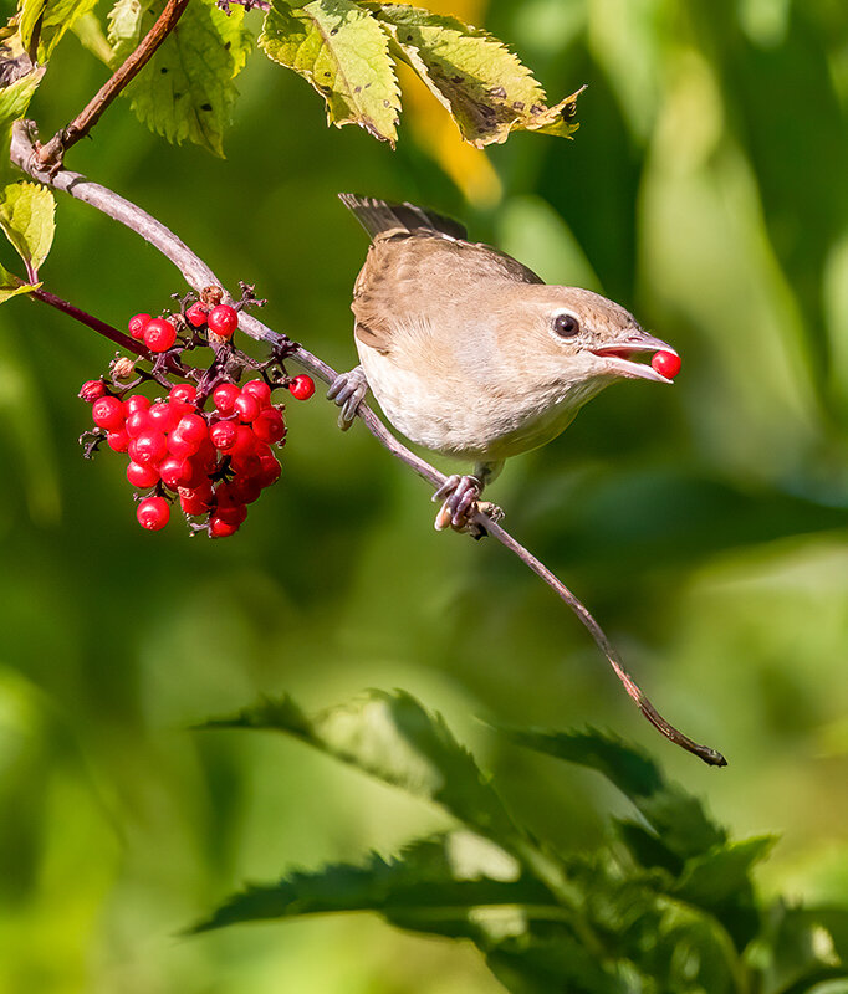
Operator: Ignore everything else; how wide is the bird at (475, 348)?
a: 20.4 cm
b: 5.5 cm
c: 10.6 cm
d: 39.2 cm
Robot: b
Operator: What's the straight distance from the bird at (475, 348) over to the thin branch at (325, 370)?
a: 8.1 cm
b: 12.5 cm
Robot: a
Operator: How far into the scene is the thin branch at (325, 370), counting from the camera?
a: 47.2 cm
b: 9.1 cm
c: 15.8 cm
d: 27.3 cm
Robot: d
